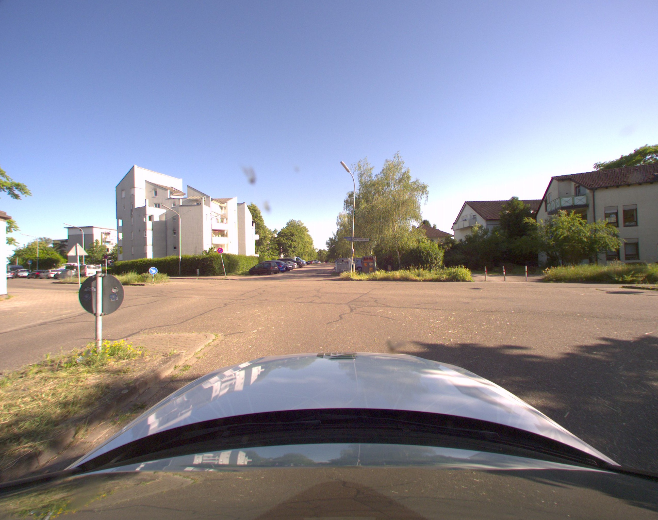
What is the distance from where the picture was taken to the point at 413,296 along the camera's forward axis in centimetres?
966

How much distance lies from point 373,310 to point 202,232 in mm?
44573

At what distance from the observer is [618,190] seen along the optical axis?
68.4ft

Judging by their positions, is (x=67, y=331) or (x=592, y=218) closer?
(x=67, y=331)

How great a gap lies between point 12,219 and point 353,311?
17.2m

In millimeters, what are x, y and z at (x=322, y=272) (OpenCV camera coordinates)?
(-1276, 1573, 28380)

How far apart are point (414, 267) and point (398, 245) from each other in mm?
2561

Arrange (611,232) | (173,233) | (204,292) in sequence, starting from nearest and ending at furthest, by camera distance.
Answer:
(204,292)
(611,232)
(173,233)

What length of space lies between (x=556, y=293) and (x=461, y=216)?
38.0 metres

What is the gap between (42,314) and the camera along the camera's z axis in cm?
863

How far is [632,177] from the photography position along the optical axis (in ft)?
69.4

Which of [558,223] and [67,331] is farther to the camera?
[558,223]

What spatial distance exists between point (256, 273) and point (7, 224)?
18.6 metres

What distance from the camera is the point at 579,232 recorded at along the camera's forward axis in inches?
730

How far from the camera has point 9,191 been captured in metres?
21.1

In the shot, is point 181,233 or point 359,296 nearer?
point 359,296

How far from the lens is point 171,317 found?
23.8 ft

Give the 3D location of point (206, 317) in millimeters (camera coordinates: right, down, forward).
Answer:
(-3572, 1626, 6931)

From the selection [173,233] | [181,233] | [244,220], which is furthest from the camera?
[244,220]

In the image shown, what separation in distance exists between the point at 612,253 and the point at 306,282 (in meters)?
26.4

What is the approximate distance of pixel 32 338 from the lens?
18.4ft

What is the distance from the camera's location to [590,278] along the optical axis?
46.2 ft

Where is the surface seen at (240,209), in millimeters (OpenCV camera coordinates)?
(-23064, -12054, 61144)
